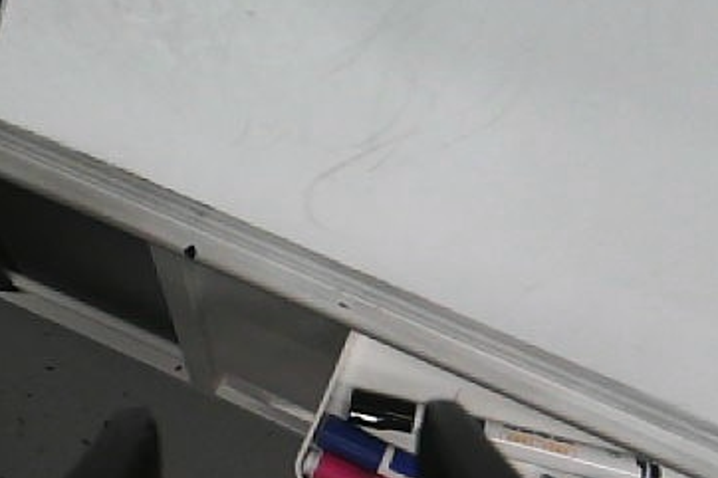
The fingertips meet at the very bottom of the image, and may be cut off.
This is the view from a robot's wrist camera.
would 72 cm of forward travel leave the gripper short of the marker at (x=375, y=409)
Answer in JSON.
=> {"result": false}
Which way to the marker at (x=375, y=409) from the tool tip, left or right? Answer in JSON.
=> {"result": "right"}
